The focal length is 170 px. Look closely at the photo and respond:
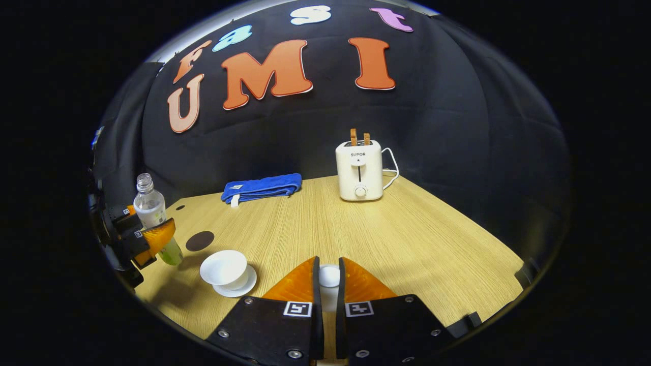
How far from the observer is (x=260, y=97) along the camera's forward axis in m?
0.49

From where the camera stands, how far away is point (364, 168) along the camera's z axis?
39.0cm

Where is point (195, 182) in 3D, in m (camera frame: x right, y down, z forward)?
(-0.685, -0.026, 0.648)

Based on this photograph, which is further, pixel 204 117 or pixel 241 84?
pixel 204 117

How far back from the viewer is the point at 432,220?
0.29m

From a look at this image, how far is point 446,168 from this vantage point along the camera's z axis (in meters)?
0.53

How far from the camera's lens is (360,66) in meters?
0.43

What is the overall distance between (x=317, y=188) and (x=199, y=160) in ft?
1.95

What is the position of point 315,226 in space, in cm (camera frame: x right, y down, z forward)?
(-2.4, 10.0, 34.9)

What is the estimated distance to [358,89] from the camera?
1.611 ft

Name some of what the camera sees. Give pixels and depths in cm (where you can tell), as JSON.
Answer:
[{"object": "cup", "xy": [224, 268], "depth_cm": 16.7}, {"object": "folded blue towel", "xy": [262, 187], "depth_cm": 57.7}, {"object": "teacup lid", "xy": [329, 276]}, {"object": "bottle", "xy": [152, 216]}, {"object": "white toaster", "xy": [358, 171], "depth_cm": 39.7}, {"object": "dark round coaster", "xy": [199, 240], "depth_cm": 30.7}]

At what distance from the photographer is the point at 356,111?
1.772 feet

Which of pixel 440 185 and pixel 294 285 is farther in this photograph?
pixel 440 185

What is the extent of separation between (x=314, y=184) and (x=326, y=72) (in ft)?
1.63

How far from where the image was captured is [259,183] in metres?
0.62

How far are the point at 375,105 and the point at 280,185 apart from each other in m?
0.49

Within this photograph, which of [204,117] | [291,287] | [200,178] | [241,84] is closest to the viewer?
[291,287]

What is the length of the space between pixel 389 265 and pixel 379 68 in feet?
2.25
